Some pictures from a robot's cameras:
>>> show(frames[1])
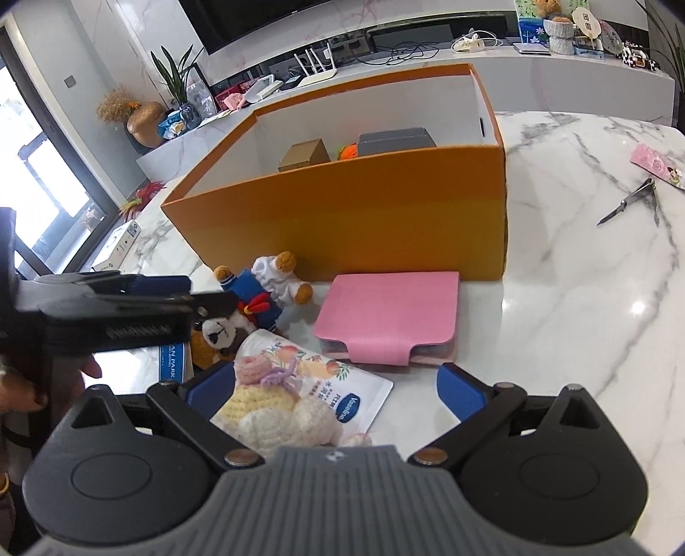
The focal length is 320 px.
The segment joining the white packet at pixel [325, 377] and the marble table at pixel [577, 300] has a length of 19.8 cm.
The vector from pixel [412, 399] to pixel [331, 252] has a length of 12.7 cm.
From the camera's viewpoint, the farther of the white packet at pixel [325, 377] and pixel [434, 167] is the white packet at pixel [325, 377].
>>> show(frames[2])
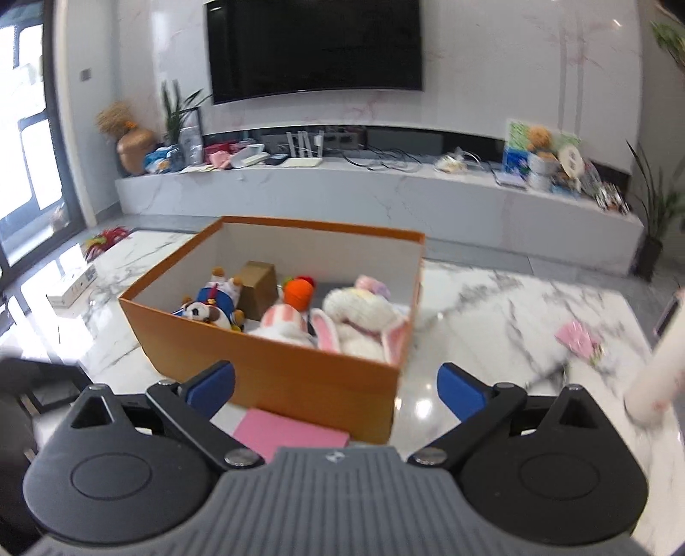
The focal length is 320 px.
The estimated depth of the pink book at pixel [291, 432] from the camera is 27.3 cm.
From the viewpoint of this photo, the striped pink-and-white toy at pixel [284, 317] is 33.3 cm away.
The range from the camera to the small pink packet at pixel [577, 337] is 35.8 cm.
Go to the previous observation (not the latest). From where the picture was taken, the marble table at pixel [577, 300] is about 19.1 cm away.
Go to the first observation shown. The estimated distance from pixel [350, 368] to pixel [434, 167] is 14.3 cm.
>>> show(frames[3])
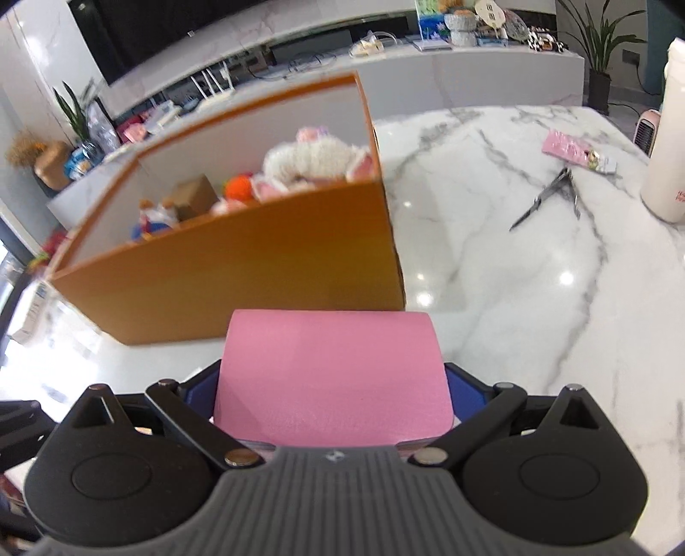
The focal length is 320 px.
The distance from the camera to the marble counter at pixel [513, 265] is 23.0 cm.
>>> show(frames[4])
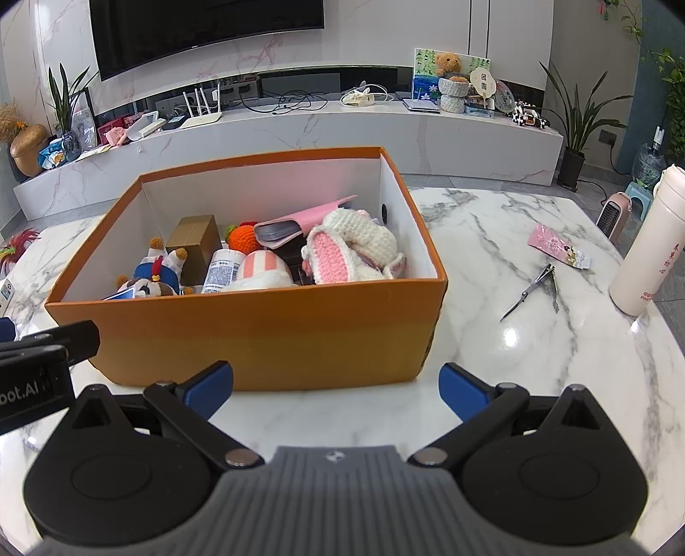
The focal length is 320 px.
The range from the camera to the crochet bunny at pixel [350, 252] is 21.5 cm.
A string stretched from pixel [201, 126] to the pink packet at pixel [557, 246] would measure 143.9 cm.
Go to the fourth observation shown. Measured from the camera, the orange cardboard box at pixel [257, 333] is 18.6 cm away.
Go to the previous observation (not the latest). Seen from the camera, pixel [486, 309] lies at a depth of 21.4 cm.
